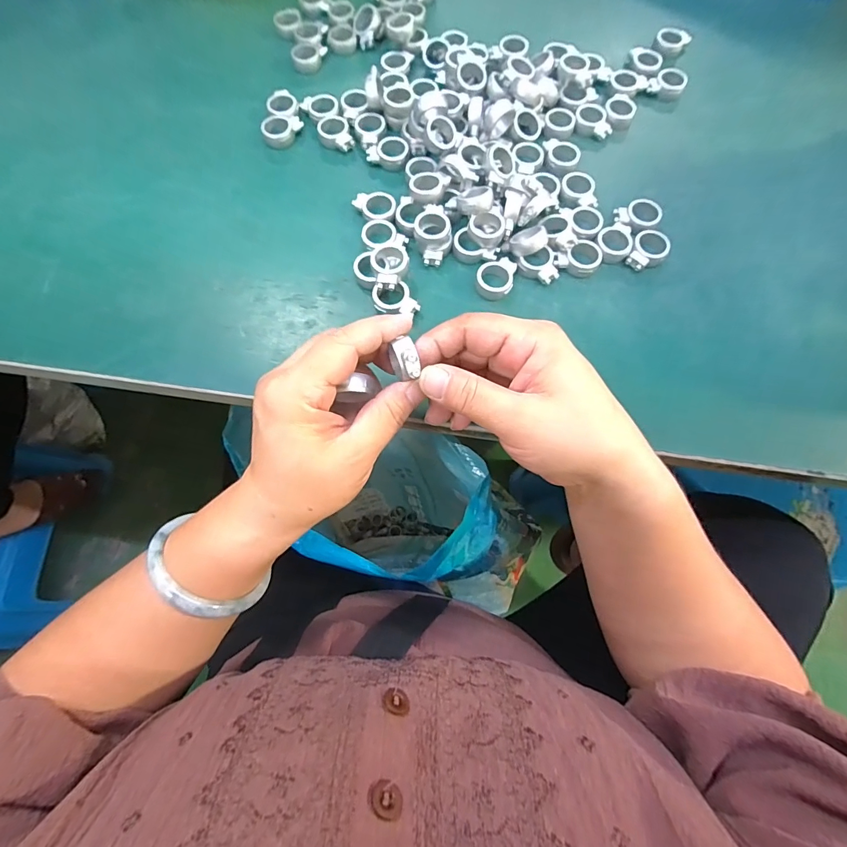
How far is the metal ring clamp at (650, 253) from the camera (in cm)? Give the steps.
Edges: (630, 252), (669, 252)
Actual span ≈ 2.9 cm
Span in pixels = 669 - 630 = 39 px
Focal length ≈ 410 px
Depth = focal length * actual span / span in pixels = 410 * 2.9 / 39 = 30.5 cm
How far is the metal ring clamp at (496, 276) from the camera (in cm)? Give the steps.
Edges: (496, 260), (496, 300)
Actual span ≈ 2.8 cm
Span in pixels = 300 - 260 = 40 px
Depth = focal length * actual span / span in pixels = 410 * 2.8 / 40 = 28.7 cm
